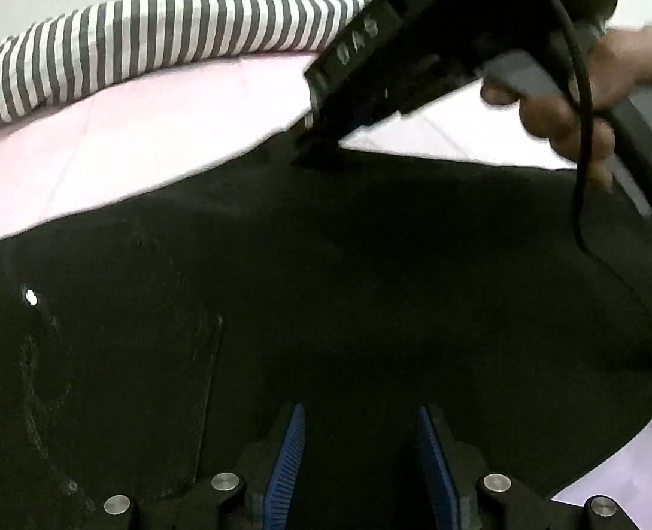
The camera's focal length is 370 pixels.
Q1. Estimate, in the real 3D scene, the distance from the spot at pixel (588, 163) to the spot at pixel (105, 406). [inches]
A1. 8.1 inches.

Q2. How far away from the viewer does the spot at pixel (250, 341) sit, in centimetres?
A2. 14.1 centimetres.

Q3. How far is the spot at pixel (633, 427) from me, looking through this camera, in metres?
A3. 0.125 metres.

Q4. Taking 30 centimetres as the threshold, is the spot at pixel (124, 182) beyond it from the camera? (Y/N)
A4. N.

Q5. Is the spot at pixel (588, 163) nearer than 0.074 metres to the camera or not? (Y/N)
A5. N.

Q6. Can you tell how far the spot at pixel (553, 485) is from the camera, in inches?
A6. 4.3 inches.

